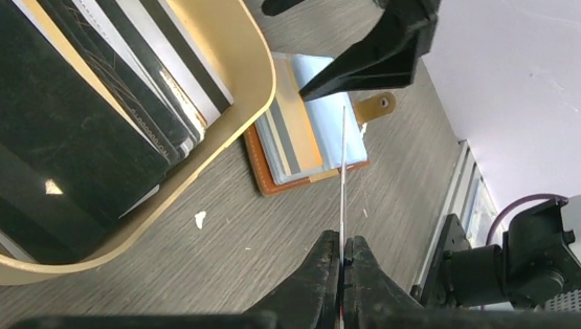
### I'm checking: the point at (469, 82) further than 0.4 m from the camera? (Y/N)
Y

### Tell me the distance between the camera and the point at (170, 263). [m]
0.233 m

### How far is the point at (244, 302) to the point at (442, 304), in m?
0.269 m

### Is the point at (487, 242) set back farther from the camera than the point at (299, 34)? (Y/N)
Y

